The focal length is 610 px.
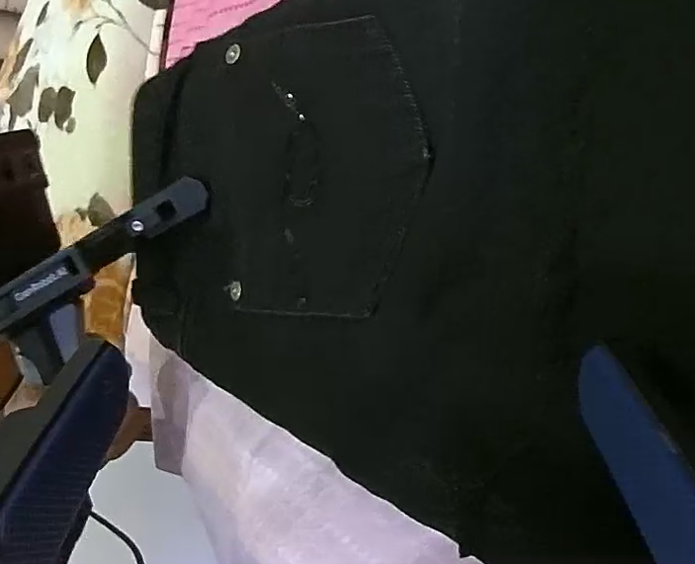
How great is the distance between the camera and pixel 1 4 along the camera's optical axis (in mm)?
863

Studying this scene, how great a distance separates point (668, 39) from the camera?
0.325 ft

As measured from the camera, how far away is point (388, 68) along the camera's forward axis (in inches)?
7.44

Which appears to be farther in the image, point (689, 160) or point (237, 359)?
point (237, 359)

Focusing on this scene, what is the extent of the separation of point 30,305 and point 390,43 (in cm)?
20.3

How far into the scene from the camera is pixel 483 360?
147 millimetres

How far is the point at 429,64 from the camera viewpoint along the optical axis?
17.2 cm

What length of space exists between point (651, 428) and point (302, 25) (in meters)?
0.203

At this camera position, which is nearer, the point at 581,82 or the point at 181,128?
the point at 581,82

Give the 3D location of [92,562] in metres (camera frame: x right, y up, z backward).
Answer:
(-0.571, -0.661, -1.206)

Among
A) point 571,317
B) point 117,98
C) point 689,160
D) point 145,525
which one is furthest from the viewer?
point 145,525

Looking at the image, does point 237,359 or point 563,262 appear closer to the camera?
point 563,262

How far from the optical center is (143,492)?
1.239 metres

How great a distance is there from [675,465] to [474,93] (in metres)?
0.105

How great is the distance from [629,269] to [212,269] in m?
0.220

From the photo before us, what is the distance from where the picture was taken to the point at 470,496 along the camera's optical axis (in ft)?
0.489

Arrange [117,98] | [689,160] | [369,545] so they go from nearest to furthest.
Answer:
[689,160] < [369,545] < [117,98]

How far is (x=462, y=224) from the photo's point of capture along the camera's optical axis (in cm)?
15.4

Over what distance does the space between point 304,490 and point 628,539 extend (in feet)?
0.526

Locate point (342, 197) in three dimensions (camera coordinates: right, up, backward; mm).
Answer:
(-2, 29, -209)

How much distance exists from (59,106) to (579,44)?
0.655 meters

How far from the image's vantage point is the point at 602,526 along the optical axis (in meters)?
0.115

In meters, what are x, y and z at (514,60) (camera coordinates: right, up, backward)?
(0.039, 0.051, -0.132)
